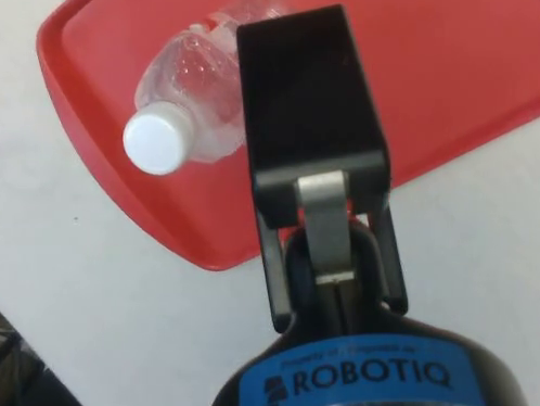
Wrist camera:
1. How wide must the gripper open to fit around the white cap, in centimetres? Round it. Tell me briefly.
From the image, the width of the white cap is estimated at 3 cm.
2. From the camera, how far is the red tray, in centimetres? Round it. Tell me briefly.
The range from the camera to the red tray is 46 cm.
